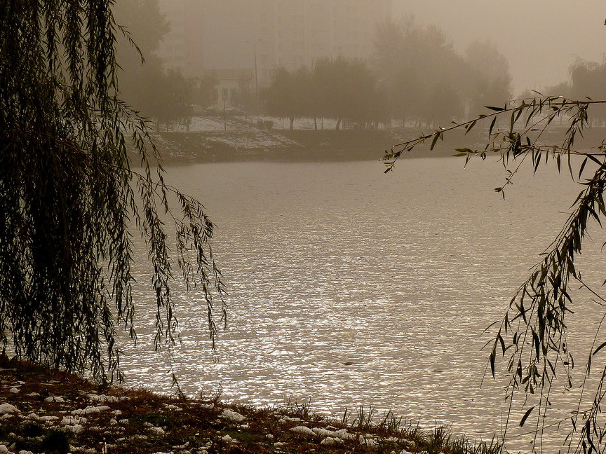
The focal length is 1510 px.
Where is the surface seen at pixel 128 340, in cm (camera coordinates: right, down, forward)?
(-240, 155, 2067)

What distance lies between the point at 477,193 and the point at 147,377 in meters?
54.9

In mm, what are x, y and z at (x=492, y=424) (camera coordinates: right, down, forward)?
(1825, 1906, 14502)

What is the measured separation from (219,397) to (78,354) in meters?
2.25

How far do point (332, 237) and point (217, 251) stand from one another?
19.4ft

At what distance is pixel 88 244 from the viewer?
13.4m

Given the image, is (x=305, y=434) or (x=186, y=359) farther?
(x=186, y=359)

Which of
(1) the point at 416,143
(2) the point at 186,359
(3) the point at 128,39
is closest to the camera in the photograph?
(1) the point at 416,143

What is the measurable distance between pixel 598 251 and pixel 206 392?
20.8 meters

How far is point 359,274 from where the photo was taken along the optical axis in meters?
31.1

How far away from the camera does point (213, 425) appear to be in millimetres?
11555

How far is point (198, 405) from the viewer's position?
13173mm

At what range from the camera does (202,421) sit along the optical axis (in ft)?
38.3

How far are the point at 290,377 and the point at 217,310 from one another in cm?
681

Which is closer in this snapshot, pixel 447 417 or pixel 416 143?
pixel 416 143

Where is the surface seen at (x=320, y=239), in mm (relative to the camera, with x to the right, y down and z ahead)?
(466, 352, 40905)

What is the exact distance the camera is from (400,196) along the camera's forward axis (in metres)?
68.1

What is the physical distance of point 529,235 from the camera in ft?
138

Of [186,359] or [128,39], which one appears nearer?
[128,39]

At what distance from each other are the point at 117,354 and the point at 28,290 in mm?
1942

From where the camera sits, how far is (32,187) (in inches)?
490

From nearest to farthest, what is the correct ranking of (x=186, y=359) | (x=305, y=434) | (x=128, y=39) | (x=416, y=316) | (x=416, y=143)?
(x=416, y=143)
(x=305, y=434)
(x=128, y=39)
(x=186, y=359)
(x=416, y=316)

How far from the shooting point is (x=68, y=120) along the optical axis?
44.0ft
